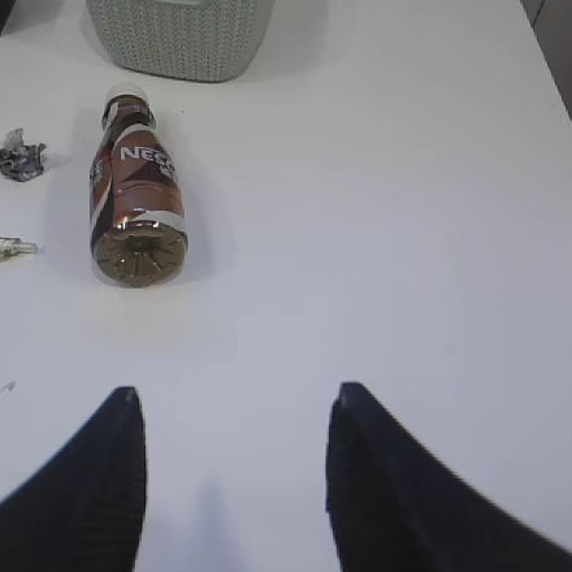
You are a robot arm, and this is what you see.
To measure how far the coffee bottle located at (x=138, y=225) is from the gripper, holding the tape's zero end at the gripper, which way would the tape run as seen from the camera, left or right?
Left.
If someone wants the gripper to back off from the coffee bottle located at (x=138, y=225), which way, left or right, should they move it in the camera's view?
Right.
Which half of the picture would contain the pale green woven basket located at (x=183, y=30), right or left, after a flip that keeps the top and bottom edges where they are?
Right.
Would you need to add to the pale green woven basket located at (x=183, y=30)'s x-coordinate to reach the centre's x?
Yes.
